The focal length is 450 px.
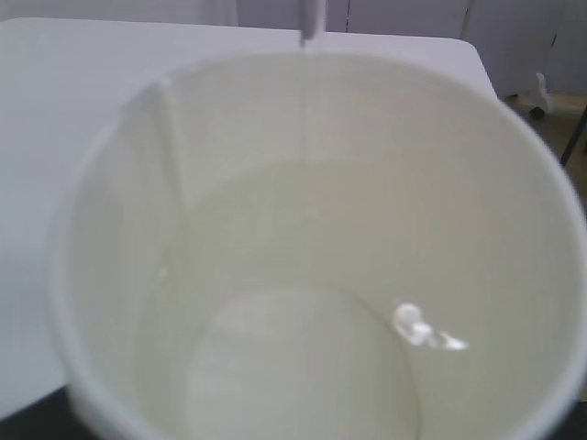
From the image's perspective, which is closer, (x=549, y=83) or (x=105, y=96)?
(x=105, y=96)

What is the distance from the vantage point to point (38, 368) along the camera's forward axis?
0.726 ft

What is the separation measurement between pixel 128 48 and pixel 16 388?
41.6 cm

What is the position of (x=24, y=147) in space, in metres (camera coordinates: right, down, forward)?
(-0.218, -0.047, 0.368)

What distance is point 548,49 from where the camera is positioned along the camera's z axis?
67.33 inches

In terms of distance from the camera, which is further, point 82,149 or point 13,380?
point 82,149

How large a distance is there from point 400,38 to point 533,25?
1.40 m

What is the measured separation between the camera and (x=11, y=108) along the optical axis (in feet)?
1.37

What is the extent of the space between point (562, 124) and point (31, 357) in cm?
205.9

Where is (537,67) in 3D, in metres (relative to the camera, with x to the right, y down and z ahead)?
(0.944, -0.535, 1.768)

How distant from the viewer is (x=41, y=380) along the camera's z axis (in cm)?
21.7

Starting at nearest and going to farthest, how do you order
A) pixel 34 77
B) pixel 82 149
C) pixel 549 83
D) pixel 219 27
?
pixel 82 149
pixel 34 77
pixel 219 27
pixel 549 83

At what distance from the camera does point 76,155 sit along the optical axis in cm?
36.1

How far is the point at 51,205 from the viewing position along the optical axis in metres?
0.32

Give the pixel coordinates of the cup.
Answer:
(110, 276)

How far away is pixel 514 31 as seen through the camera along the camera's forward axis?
5.521ft

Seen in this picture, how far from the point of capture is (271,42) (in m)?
0.54

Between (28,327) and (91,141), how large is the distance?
18.3 centimetres
